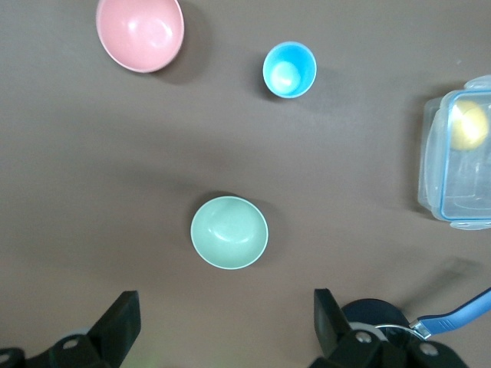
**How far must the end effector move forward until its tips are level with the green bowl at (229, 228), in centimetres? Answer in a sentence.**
The approach depth from the fingertips to the green bowl at (229, 228) is about 39.5 cm.

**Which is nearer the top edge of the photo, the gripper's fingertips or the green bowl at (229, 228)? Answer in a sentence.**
The green bowl at (229, 228) is closer to the top edge than the gripper's fingertips.

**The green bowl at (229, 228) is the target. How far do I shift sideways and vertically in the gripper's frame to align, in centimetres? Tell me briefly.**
Shift 2.0 cm left and 6.8 cm down.

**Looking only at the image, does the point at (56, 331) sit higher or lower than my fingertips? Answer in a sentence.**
In the image, the point at (56, 331) appears lower than the fingertips.

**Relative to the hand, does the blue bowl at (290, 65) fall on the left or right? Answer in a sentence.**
Compared with the jaws, the blue bowl at (290, 65) is off to the right.

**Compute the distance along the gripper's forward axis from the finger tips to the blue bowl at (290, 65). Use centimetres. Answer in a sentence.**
Depth-wise, along the approach, the blue bowl at (290, 65) lies in front of the fingers by 35.6 cm.

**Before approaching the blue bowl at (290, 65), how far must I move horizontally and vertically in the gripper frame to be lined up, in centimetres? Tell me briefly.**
Shift 8.6 cm right and 21.9 cm up.

